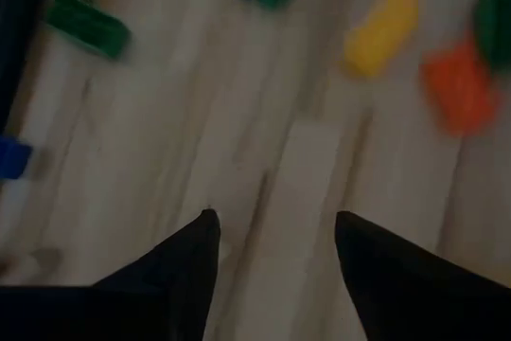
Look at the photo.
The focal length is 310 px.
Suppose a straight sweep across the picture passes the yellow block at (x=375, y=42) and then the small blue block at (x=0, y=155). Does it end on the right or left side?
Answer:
Left
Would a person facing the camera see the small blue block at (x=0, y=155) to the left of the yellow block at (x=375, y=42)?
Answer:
No
